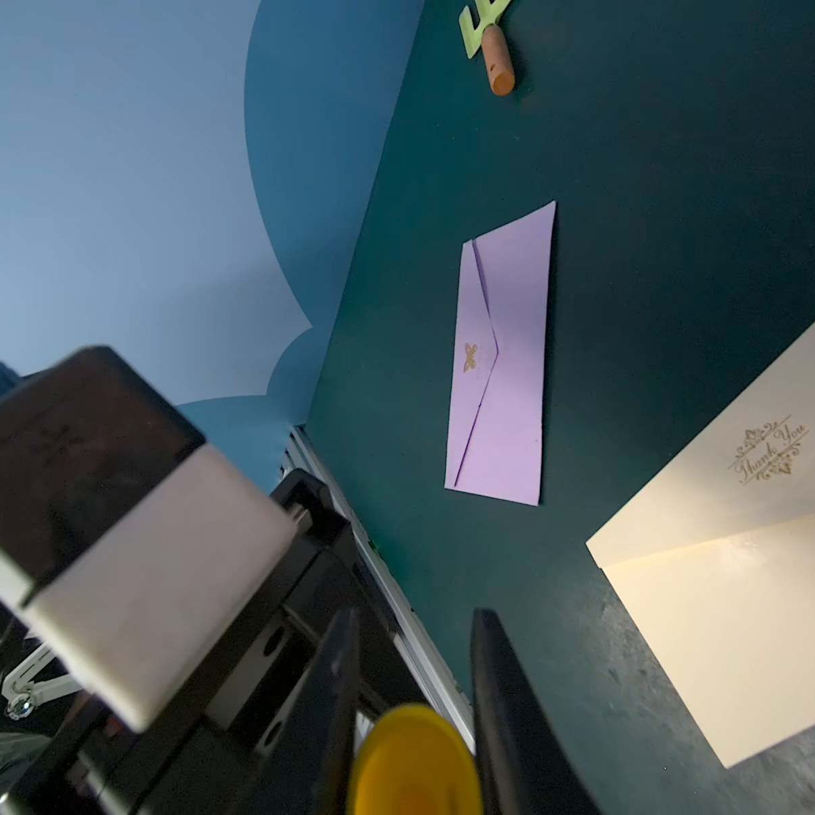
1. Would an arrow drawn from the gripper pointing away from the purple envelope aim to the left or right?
Left.
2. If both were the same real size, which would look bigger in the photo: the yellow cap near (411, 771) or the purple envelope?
The yellow cap.
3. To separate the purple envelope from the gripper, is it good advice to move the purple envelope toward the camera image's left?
No.
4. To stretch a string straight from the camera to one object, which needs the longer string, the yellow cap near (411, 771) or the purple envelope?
The purple envelope.
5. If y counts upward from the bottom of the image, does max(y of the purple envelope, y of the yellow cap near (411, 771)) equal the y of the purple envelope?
Yes.
